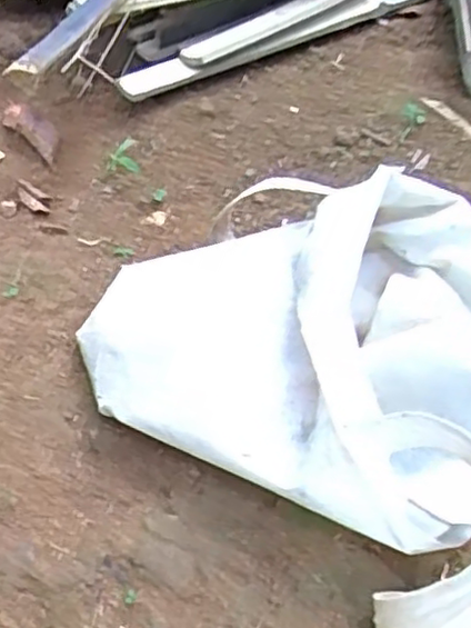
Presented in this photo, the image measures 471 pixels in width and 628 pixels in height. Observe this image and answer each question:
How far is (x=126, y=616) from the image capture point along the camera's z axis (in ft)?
1.416

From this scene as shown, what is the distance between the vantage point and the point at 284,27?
92.1 centimetres

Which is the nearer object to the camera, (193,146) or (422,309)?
(422,309)

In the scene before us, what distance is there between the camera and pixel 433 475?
1.509 feet

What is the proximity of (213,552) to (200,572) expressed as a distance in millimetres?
17

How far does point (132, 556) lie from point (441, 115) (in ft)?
1.898

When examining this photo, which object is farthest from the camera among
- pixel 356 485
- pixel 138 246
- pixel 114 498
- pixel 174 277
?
pixel 138 246

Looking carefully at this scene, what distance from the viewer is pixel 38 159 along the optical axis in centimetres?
76.7

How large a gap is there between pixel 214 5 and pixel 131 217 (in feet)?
0.998

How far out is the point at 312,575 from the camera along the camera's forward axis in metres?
0.451

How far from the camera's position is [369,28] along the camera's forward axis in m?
0.989

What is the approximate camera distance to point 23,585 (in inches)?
17.19

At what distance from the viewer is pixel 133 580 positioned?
44.3 centimetres

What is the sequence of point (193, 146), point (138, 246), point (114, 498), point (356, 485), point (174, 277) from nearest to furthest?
point (356, 485), point (114, 498), point (174, 277), point (138, 246), point (193, 146)

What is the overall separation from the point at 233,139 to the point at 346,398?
17.56 inches

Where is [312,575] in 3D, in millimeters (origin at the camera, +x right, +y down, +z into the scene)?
(47, 159, 451)

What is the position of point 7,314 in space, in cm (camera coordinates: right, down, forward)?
(-18.5, 0.0, 59.5)

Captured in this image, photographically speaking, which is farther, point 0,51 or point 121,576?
point 0,51

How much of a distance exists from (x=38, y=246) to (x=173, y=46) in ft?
1.067

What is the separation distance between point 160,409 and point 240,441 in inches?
2.26

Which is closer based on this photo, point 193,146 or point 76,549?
point 76,549

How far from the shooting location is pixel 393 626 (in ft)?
1.306

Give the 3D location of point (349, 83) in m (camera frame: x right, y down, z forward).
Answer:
(0.124, -0.255, 0.901)
